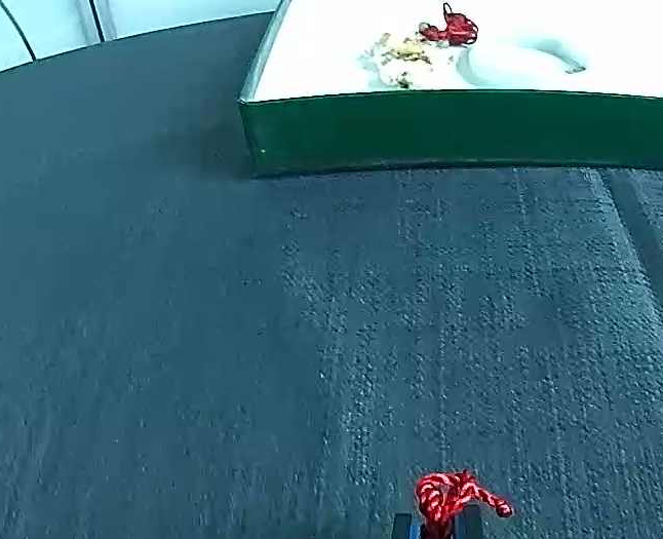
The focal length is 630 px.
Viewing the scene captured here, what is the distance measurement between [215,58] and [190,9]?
0.391ft

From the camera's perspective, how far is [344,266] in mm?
214

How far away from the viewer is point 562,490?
0.471 ft

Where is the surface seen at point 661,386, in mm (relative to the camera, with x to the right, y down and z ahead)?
(95, 32, 161)

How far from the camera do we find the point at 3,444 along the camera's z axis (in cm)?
18.1

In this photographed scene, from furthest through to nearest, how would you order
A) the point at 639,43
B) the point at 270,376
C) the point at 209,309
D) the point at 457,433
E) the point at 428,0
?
the point at 428,0 > the point at 639,43 > the point at 209,309 > the point at 270,376 > the point at 457,433

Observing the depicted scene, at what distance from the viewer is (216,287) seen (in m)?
0.215

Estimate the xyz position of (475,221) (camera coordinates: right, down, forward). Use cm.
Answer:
(5.1, -1.8, 22.2)

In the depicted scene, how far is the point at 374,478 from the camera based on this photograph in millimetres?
155

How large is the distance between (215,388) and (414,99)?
0.409 ft

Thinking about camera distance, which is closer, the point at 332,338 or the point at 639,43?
the point at 332,338

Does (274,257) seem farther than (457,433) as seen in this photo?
Yes

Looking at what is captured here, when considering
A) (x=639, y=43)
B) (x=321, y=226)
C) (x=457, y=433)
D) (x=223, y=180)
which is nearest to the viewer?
(x=457, y=433)

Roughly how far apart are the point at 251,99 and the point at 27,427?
146mm

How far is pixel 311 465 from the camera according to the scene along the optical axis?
0.527ft

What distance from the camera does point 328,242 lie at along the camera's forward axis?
22.3 cm

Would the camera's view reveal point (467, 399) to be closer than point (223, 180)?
Yes

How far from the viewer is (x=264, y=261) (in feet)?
0.724

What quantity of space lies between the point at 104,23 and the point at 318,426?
1.371ft

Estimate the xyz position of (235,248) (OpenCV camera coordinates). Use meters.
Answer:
(-0.035, -0.008, 0.228)

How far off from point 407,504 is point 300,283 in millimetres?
87

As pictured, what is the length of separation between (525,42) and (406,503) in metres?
0.279

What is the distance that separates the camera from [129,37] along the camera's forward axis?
42.6 centimetres
